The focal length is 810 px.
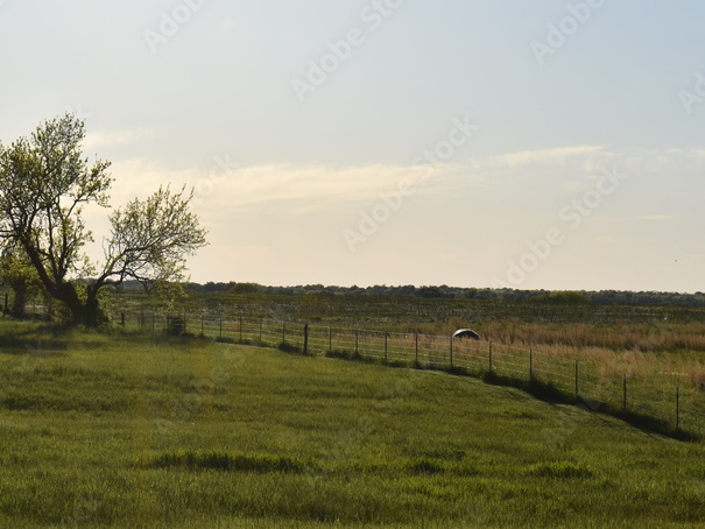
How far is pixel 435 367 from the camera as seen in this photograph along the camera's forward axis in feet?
121

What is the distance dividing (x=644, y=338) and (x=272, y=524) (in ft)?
174

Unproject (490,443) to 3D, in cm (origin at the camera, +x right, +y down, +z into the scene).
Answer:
(331, 435, 2034)

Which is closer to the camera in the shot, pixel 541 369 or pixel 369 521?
pixel 369 521

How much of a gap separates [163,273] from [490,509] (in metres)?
42.2

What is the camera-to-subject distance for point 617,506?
13659 millimetres

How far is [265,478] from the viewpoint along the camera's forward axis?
13805 mm

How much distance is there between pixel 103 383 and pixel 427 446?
12027 mm

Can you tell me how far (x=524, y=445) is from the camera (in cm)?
2039

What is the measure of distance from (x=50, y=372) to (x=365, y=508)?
1893 centimetres

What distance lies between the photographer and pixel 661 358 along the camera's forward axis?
47.6 meters

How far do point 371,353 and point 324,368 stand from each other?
280 inches

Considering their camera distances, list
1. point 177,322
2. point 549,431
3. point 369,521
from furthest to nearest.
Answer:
point 177,322 > point 549,431 > point 369,521

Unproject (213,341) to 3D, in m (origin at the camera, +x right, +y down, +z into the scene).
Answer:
(-7.55, 4.21, 43.52)

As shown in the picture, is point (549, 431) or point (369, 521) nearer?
point (369, 521)

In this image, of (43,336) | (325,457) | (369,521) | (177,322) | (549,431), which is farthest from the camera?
(177,322)

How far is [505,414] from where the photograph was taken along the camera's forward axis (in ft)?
86.2

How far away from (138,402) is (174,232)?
101ft

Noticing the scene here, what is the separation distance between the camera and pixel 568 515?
41.6 ft

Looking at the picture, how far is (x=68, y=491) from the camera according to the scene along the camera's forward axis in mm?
11678

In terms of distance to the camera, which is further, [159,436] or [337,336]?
[337,336]

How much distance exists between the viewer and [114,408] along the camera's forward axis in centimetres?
2214

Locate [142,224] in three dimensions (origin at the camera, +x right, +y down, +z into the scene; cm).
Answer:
(-1377, -261, 5185)
